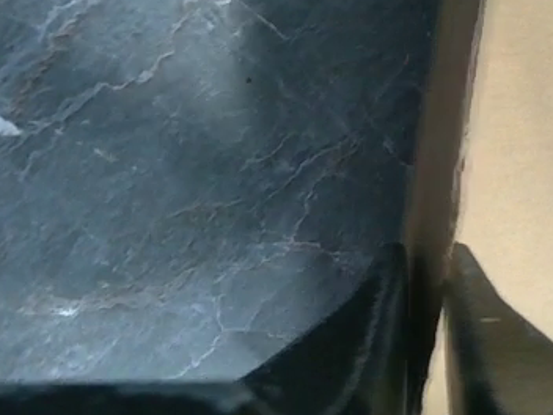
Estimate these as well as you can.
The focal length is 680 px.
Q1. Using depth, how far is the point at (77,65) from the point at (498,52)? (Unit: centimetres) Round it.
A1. 9 cm

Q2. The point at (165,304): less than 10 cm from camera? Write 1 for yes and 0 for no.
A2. 0

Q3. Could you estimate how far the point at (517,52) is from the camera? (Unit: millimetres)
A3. 160 mm

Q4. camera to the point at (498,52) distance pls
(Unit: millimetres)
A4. 158 mm

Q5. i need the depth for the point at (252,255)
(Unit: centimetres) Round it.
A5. 16 cm

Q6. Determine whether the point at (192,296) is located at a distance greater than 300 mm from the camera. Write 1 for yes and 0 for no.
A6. 0

